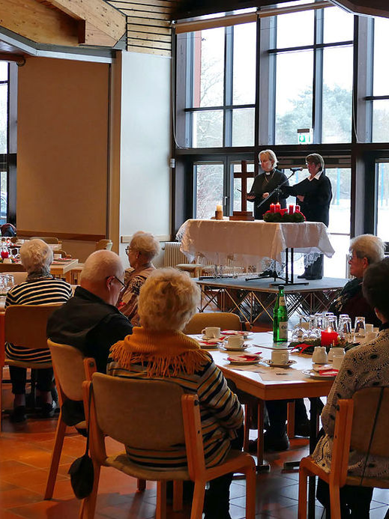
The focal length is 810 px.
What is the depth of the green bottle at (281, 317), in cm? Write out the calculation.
Endpoints: (281, 286), (280, 342)
Physical span ≈ 30.5 cm
Apparent span = sqrt((281 - 280)^2 + (342 - 286)^2) = 56 px
Distance from the camera = focal length * physical span / apparent span = 810 * 30.5 / 56 = 441.2 cm
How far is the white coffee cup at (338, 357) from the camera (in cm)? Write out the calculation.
Endpoints: (338, 347), (338, 370)
Physical span ≈ 10.4 cm
Apparent span = 370 - 347 = 23 px
Distance from the camera = focal length * physical span / apparent span = 810 * 10.4 / 23 = 366.3 cm
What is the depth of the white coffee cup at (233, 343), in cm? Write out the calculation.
Endpoints: (224, 342), (244, 342)
Physical span ≈ 10.3 cm
Apparent span = 244 - 224 = 20 px
Distance from the camera = focal length * physical span / apparent span = 810 * 10.3 / 20 = 417.1 cm
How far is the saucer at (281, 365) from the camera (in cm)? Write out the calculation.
Endpoints: (261, 361), (296, 362)
Physical span ≈ 15.6 cm
Apparent span = sqrt((296 - 261)^2 + (362 - 361)^2) = 35 px
Distance from the camera = focal length * physical span / apparent span = 810 * 15.6 / 35 = 361.0 cm
